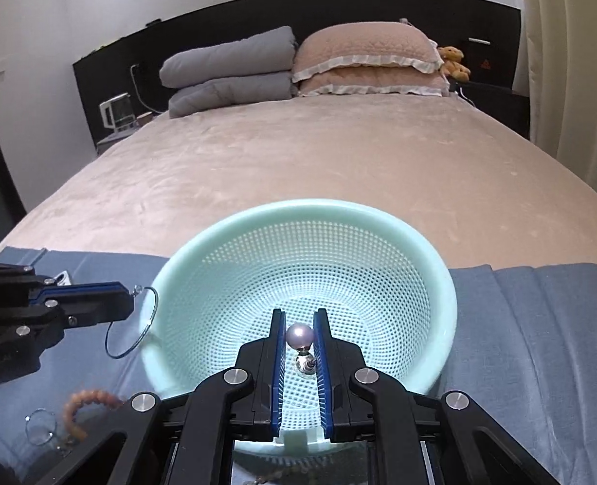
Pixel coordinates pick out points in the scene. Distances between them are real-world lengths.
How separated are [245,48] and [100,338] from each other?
49.63 inches

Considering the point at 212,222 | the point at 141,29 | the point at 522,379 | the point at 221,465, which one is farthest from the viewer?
the point at 141,29

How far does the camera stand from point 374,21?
1.230 m

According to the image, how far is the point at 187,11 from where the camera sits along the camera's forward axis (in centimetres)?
128.8

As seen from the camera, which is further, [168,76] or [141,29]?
[141,29]

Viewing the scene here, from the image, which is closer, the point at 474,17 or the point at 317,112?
the point at 317,112

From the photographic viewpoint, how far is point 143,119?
56.51 inches

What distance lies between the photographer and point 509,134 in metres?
0.659

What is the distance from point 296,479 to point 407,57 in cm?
135.0

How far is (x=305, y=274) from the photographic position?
0.286 m

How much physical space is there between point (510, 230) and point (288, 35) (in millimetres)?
1227

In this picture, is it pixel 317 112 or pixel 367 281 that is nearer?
pixel 367 281

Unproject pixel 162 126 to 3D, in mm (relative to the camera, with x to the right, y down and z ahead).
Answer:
(-575, -496, 1112)

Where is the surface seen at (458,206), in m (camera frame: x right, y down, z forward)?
(0.222, -0.049, 0.371)

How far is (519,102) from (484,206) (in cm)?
134.4

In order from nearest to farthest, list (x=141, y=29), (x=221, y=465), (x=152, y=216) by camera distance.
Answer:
1. (x=221, y=465)
2. (x=152, y=216)
3. (x=141, y=29)

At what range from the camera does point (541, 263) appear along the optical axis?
0.260m

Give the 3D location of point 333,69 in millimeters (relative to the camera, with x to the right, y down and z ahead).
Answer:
(153, -753, 1146)

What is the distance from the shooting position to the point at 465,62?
1.261m

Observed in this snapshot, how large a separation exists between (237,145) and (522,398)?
2.335 feet

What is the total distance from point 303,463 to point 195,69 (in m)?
1.415

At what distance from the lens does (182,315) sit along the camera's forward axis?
21.4cm

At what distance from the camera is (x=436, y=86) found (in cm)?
105.3
